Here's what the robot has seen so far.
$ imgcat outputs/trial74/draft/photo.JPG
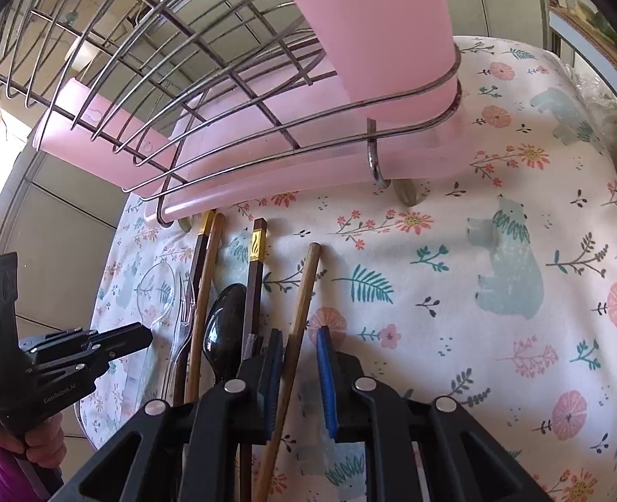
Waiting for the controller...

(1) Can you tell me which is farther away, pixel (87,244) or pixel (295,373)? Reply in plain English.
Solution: Pixel (87,244), I'd say.
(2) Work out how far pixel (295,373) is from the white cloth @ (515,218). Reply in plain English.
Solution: About 13.8 centimeters.
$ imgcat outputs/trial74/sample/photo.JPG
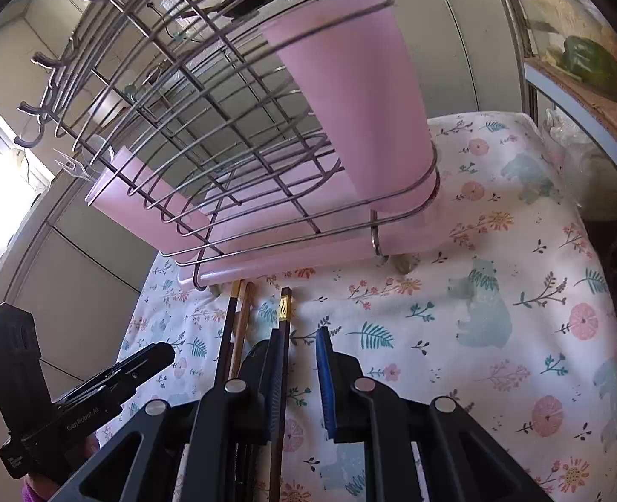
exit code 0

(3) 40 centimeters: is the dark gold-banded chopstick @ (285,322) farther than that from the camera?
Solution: No.
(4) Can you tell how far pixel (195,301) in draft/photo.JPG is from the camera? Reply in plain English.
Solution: 16.2 centimeters or so.
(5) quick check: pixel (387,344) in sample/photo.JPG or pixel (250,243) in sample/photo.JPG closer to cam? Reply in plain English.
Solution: Pixel (387,344) in sample/photo.JPG is closer to the camera.
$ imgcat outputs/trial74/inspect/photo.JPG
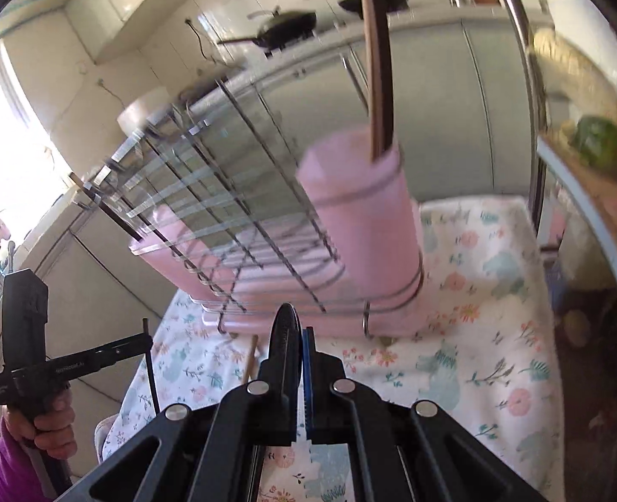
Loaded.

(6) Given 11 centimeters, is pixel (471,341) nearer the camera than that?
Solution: No.
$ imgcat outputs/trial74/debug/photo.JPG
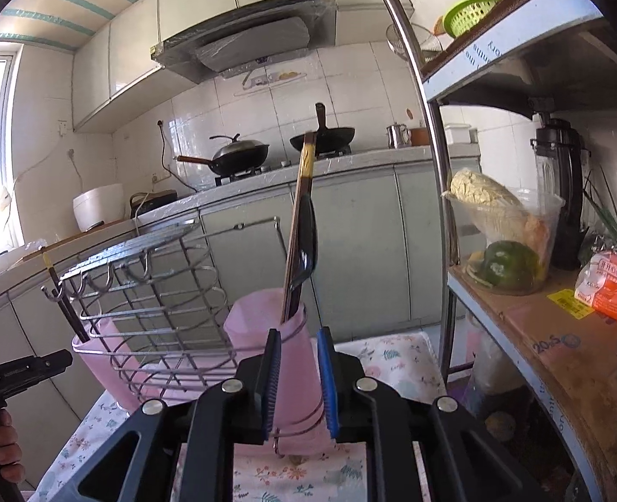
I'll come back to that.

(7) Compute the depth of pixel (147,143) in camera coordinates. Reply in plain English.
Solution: Maybe 147.7 centimeters.
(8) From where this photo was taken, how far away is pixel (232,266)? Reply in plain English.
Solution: It's about 106.9 centimeters away.
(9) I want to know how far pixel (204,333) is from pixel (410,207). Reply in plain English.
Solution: Just about 110.5 centimeters.
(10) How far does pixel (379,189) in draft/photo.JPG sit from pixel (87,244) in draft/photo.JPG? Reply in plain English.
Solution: That's roughly 83.8 centimeters.
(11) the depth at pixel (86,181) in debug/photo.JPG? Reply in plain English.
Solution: 122.2 centimeters from the camera.
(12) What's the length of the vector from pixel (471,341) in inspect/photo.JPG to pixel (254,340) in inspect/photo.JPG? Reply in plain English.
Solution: Best guess: 22.7 centimeters.
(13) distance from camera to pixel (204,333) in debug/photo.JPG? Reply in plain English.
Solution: 119.1 centimeters, roughly.
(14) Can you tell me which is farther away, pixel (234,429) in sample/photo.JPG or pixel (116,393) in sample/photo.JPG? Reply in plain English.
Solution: Pixel (116,393) in sample/photo.JPG is farther.
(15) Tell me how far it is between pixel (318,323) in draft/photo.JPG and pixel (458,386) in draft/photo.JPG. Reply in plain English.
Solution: approx 7.6 centimeters
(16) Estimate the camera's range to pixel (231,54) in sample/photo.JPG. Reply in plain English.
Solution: 73.8 centimeters from the camera.
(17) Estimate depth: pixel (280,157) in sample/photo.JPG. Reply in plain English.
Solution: Around 26.4 centimeters.
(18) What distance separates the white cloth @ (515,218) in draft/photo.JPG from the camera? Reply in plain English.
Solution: Depth: 10.3 centimeters.
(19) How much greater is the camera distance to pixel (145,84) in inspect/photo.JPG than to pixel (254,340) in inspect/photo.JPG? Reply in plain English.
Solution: About 100.0 centimeters further away.
